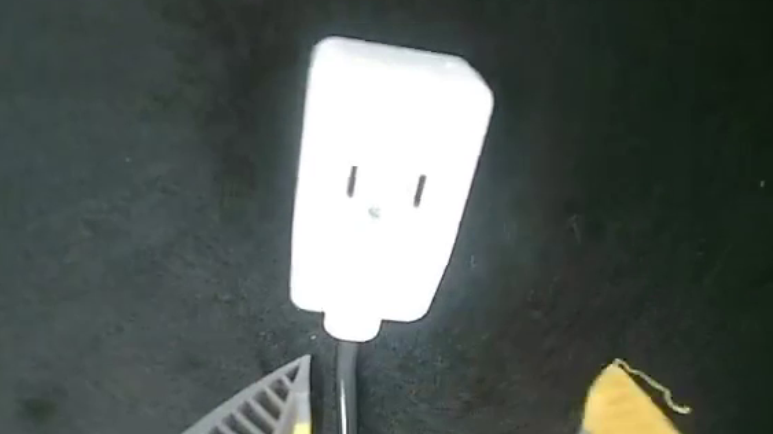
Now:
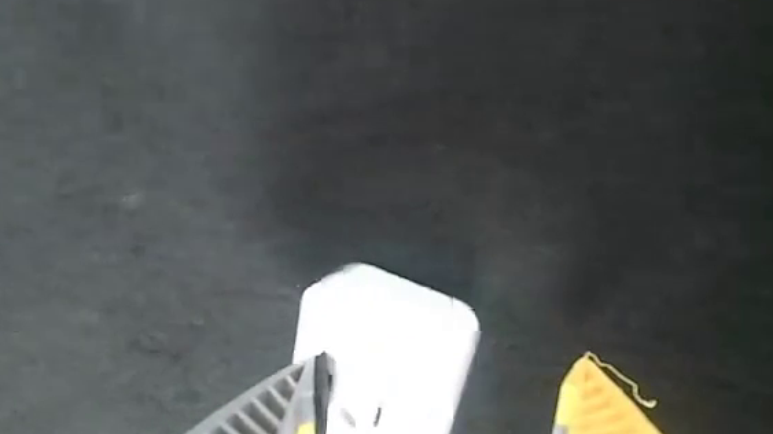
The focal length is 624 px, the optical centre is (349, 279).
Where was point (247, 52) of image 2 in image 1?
out of view
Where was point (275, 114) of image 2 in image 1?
out of view
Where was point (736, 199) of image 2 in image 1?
out of view
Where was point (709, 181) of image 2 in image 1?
out of view
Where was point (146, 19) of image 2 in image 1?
out of view
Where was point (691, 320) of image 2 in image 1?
out of view
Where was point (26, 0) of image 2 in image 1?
out of view
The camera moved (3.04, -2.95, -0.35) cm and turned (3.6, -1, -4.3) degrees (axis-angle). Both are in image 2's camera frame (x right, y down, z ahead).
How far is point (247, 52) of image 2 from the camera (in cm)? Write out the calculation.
Match in image 1: out of view, so can't triangulate
Depth ≈ 10.9 cm
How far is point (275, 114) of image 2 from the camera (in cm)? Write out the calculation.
Match in image 1: out of view, so can't triangulate
Depth ≈ 11.4 cm
